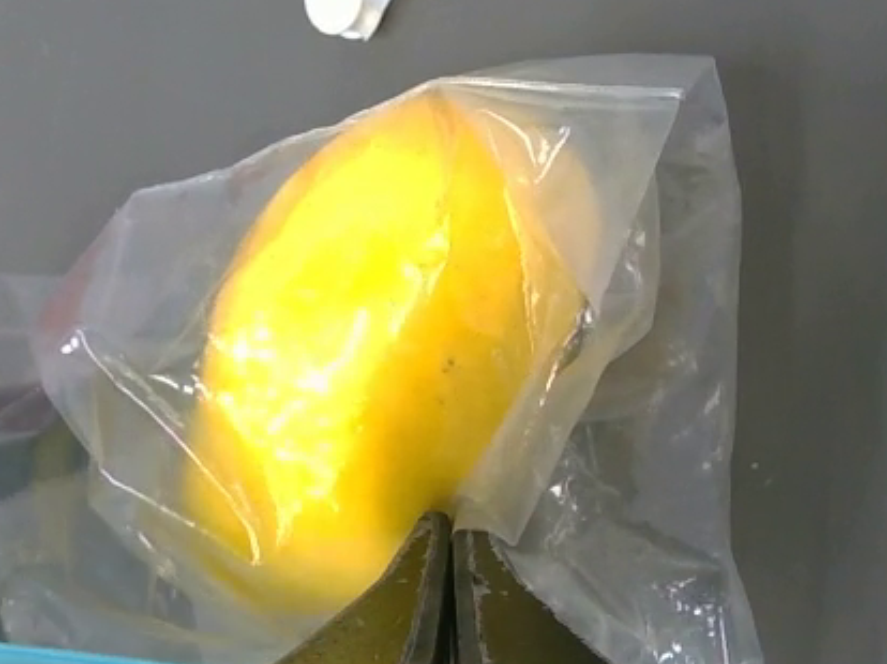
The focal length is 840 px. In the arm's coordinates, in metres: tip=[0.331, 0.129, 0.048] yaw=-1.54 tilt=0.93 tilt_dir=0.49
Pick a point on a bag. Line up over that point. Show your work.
Bag: pixel (645, 474)
Spot straight below the gripper: (535, 501)
Offset right in the image: about 0.026 m
Offset up in the image: about 0.008 m
Image right, in the arm's axes = (cos(yaw), sin(yaw)) = (cos(-1.54), sin(-1.54)) = (0.031, -1.000)
Image up, in the arm's axes = (-sin(yaw), cos(yaw)) = (1.000, 0.031)
Move = offset right * image right + offset up * image up = 0.026 * (0.031, -1.000) + 0.008 * (1.000, 0.031) = (0.009, -0.026) m
Goal = tip + move = (0.331, 0.129) + (0.009, -0.026) = (0.340, 0.103) m
Distance to move = sqrt(0.009^2 + (-0.026)^2) = 0.028 m
Lined up to begin with (within 0.02 m)? 0.028 >= 0.02, so no
